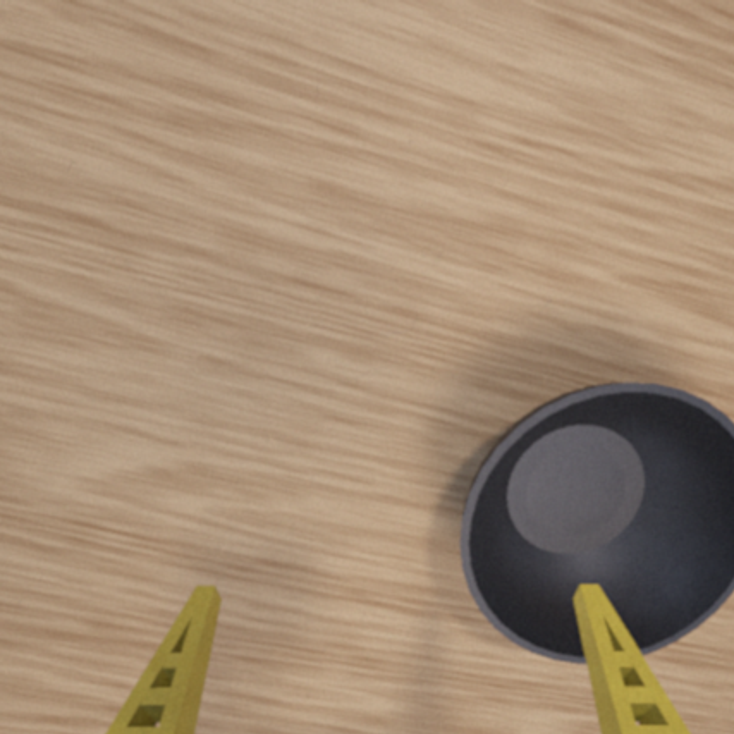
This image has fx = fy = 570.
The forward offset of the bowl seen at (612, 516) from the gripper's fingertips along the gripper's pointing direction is 76mm.
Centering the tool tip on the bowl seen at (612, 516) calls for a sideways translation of 89mm right.
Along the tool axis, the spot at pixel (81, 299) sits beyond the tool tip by 110mm.
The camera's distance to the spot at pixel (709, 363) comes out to 223mm.
